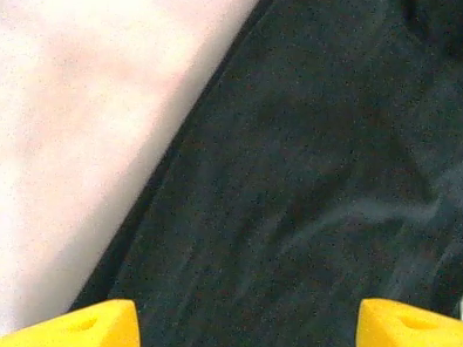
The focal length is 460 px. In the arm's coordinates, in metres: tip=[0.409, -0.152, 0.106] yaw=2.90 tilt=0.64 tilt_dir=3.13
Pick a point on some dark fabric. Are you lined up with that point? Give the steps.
Dark fabric: at (348, 165)
Spot straight below the gripper: (100, 190)
Error right in the picture ~ 0.113 m
Error up in the picture ~ -0.012 m (as if seen from straight overhead; perspective puts the point's pixel above the landing spot)
Picture right, in the arm's axes = (cos(yaw), sin(yaw)) = (cos(2.90), sin(2.90)) = (-0.971, 0.239)
Picture up, in the arm's axes = (-sin(yaw), cos(yaw)) = (-0.239, -0.971)
Move = error right * picture right + error up * picture up = 0.113 * (-0.971, 0.239) + (-0.012) * (-0.239, -0.971) = (-0.107, 0.039) m
Goal = tip + move = (0.409, -0.152) + (-0.107, 0.039) = (0.302, -0.113) m
Length of the move = sqrt((-0.107)**2 + 0.039**2) = 0.114 m
Lined up (within 0.02 m)? 0.114 >= 0.02, so no
